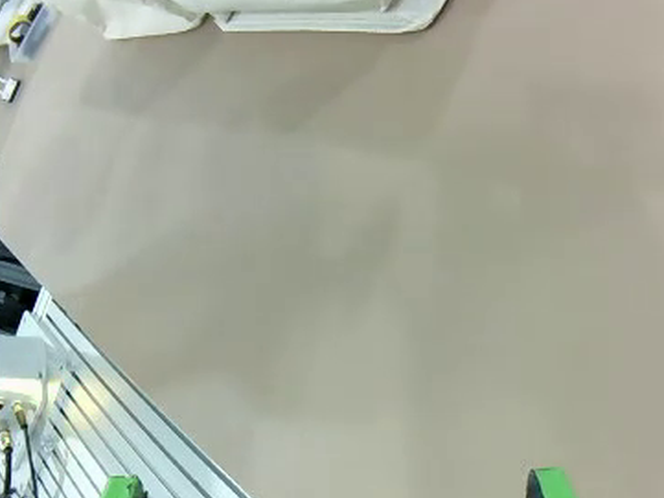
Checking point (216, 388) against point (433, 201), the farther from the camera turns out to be point (216, 388).
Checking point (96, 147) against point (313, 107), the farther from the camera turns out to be point (96, 147).
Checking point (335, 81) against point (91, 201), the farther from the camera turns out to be point (91, 201).
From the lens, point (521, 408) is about 304 mm away.
